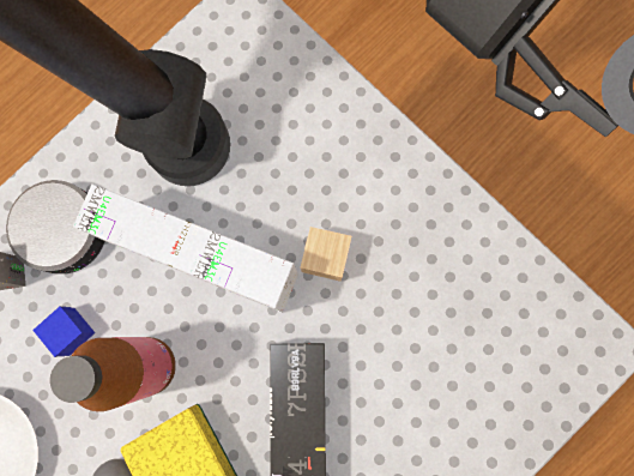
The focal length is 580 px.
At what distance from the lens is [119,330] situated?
1.766 ft

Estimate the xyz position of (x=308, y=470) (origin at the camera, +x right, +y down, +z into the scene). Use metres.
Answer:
(-0.007, 0.193, 0.478)

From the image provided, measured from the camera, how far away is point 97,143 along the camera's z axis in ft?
1.866

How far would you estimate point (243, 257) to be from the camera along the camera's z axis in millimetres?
459

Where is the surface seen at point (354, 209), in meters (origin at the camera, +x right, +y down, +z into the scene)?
(0.035, -0.027, 0.555)

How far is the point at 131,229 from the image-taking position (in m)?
0.463

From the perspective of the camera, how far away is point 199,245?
46.1 cm

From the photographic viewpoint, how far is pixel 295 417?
485mm

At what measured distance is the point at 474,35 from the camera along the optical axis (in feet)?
1.127

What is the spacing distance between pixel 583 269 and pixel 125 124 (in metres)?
1.117

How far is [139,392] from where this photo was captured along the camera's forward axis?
0.440 metres

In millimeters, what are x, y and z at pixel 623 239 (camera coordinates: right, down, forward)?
(661, 3, 1292)

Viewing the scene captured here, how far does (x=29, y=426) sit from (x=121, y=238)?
199 mm

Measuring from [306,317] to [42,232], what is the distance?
0.828 feet

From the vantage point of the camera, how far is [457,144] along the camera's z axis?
52.40 inches

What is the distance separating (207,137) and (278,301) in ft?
0.573

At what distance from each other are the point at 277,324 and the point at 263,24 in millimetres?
298
